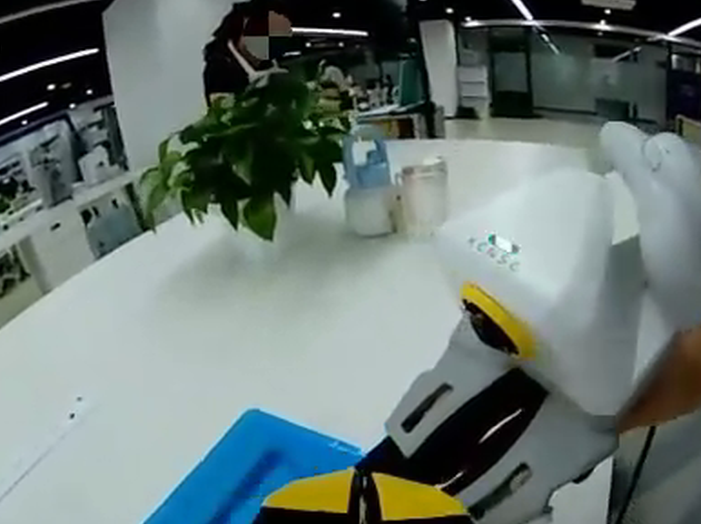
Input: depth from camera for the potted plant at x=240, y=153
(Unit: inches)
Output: 21.1
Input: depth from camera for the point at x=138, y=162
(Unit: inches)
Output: 107.9
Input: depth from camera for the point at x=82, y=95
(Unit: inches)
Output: 135.1
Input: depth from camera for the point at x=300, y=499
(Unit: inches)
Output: 3.2
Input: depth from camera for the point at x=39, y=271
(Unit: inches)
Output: 74.1
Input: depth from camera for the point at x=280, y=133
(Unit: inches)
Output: 22.1
